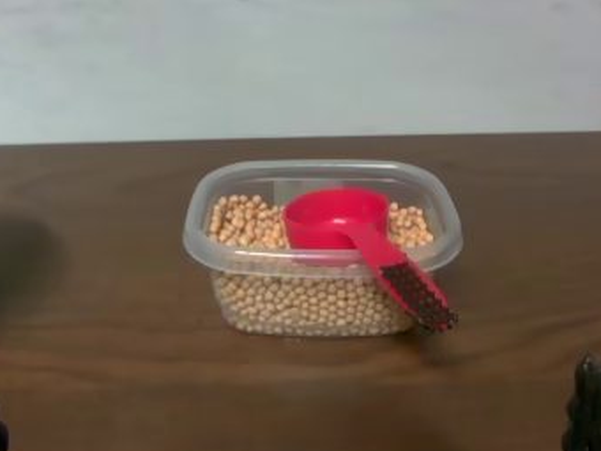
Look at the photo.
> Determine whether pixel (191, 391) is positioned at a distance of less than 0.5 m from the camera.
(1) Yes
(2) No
1
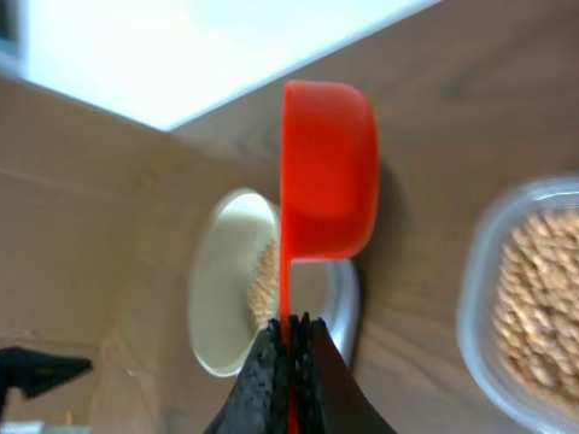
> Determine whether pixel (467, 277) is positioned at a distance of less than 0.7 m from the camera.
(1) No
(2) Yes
2
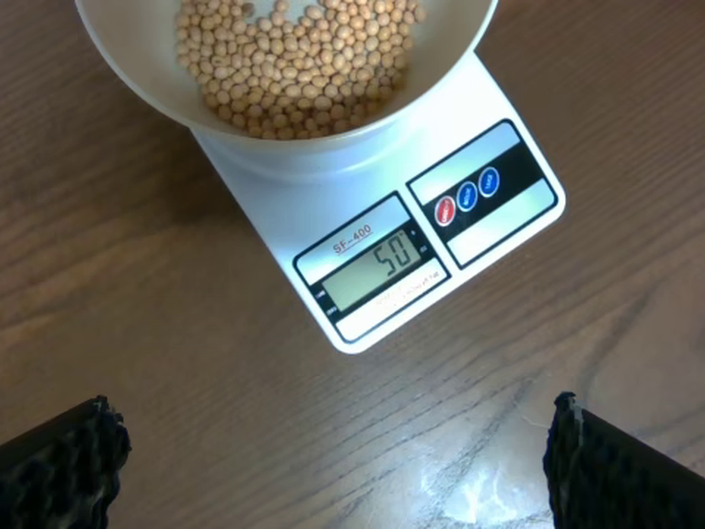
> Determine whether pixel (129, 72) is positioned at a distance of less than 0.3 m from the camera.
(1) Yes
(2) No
1
